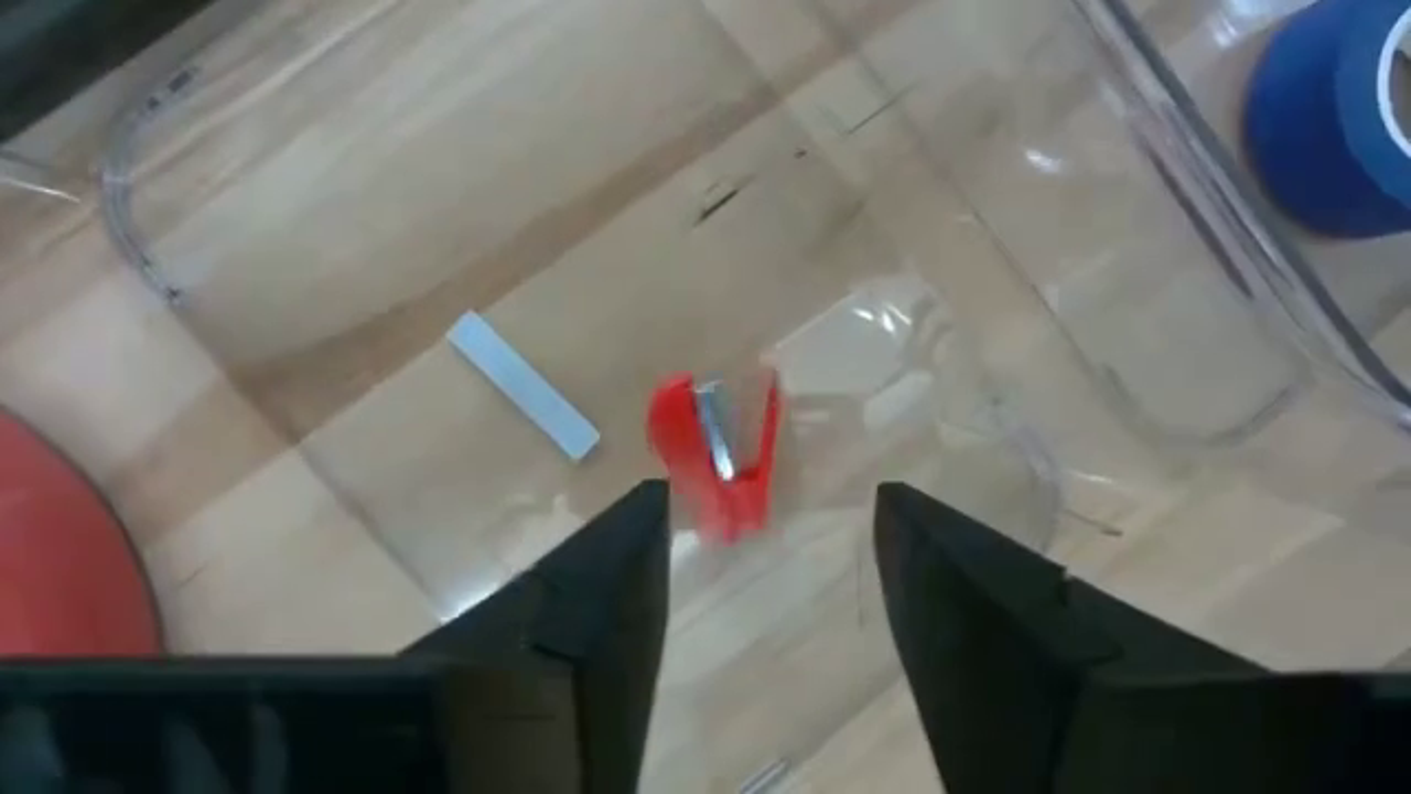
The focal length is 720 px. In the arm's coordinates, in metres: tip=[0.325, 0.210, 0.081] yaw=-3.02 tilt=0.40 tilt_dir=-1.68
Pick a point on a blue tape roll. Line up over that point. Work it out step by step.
Blue tape roll: pixel (1326, 140)
Where the gripper would land: (725, 491)
Error right in the image ~ 0.138 m
Error up in the image ~ 0.081 m
Image right, in the arm's axes = (cos(yaw), sin(yaw)) = (cos(-3.02), sin(-3.02)) = (-0.993, -0.121)
Image up, in the arm's axes = (-sin(yaw), cos(yaw)) = (0.121, -0.993)
Move = error right * image right + error up * image up = 0.138 * (-0.993, -0.121) + 0.081 * (0.121, -0.993) = (-0.127, -0.097) m
Target = tip + move = (0.325, 0.210) + (-0.127, -0.097) = (0.198, 0.113) m
Distance to move = sqrt((-0.127)**2 + (-0.097)**2) = 0.160 m
Lined up to begin with (within 0.02 m)? 0.160 >= 0.02, so no
